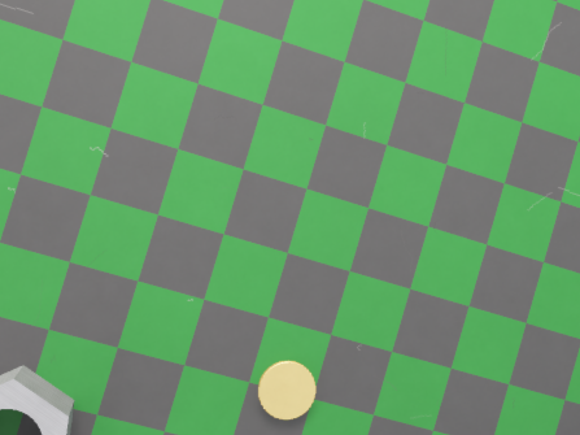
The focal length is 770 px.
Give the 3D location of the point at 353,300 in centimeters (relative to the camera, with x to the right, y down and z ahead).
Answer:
(2.0, 2.7, 24.6)

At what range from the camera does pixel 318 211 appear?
0.243 metres

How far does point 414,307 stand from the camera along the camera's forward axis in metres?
0.250

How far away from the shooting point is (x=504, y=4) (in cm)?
25.2

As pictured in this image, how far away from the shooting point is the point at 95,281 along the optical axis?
232mm

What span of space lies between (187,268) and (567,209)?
0.421ft

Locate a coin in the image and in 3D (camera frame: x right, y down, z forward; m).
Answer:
[287,390], at (-0.001, 0.054, 0.241)

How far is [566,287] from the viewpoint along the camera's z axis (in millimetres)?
260

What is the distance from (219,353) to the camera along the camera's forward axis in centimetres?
23.9

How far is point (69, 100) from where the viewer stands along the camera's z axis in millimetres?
228

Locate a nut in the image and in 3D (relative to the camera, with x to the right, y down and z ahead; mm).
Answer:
(26, 399), at (-73, 50, 213)

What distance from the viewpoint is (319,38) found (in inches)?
9.49

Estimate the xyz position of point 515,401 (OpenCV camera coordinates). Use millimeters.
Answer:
(75, 61, 258)
